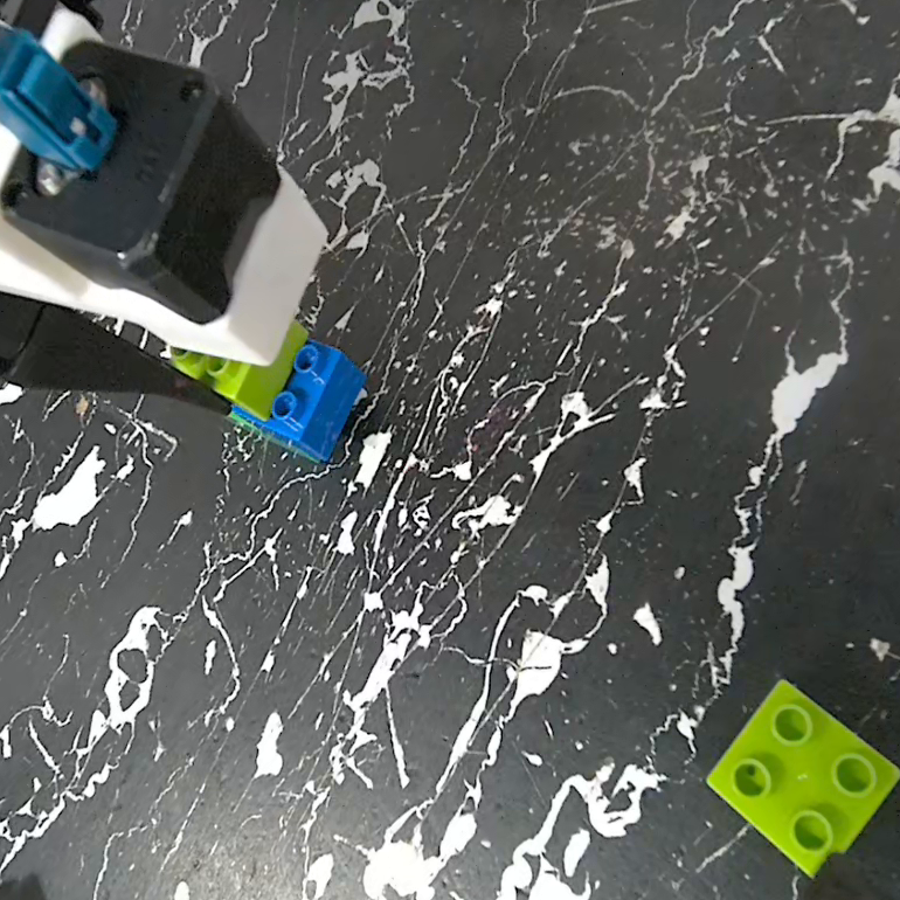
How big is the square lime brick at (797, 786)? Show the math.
Actual span ≈ 3.1 cm
Edges: (761, 833), (844, 726)
Apparent span = √((844 − 761)² + (833 − 726)²) = 135 px
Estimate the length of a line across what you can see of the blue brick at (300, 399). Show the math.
Actual span ≈ 3.4 cm
Edges: (278, 442), (329, 346)
Apparent span = √((329 − 278)² + (442 − 346)²) = 109 px
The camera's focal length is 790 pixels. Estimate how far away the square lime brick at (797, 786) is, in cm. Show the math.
Depth = focal length × actual span / apparent span = 790 × 3.1 / 135 = 18.1 cm
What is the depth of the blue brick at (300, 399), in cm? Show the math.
Depth = focal length × actual span / apparent span = 790 × 3.4 / 109 = 24.6 cm
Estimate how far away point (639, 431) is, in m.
0.253
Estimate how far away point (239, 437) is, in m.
0.318
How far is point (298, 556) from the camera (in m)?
0.290
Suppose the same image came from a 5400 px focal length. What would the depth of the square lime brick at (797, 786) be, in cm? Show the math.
Depth = focal length × actual span / apparent span = 5400 × 3.1 / 135 = 124.0 cm
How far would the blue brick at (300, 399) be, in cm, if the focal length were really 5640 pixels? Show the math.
Depth = focal length × actual span / apparent span = 5640 × 3.4 / 109 = 175.9 cm
